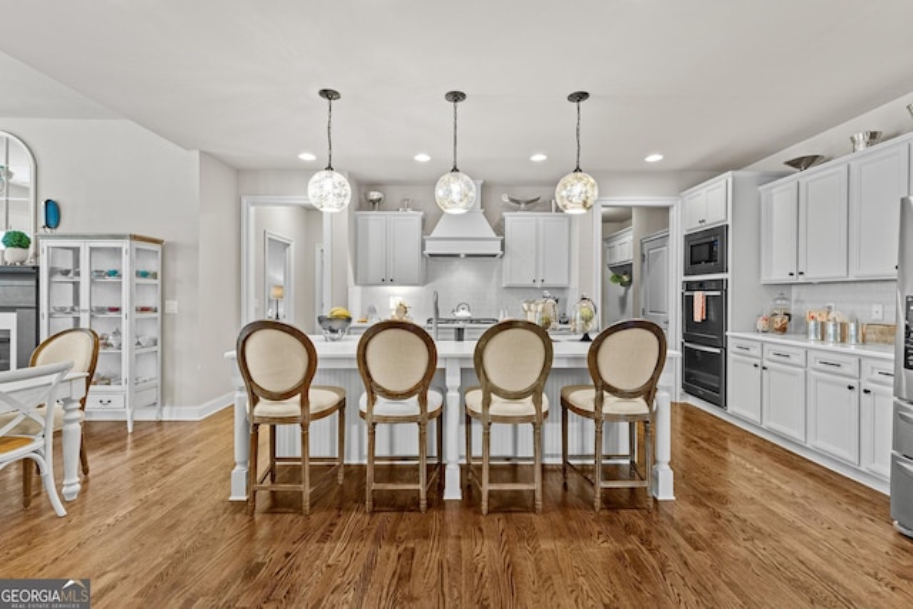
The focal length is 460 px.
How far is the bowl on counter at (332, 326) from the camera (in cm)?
318.6
